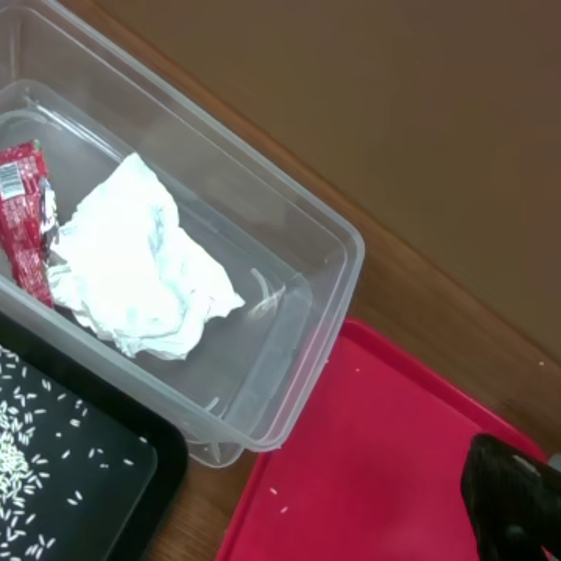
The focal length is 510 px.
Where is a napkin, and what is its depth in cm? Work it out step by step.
Position in the image: (136, 257)
Edges: (76, 206), (199, 339)
Size in the image = √((199 − 76)² + (339 − 206)²) = 181 px
Actual size ≈ 13.9 cm
Distance = focal length × actual size / size in the image = 510 × 13.9 / 181 = 39.2 cm
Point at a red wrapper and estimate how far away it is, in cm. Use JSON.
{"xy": [16, 211], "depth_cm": 36.3}
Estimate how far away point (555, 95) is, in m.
0.38
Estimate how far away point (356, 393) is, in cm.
45.2
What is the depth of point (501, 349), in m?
0.55
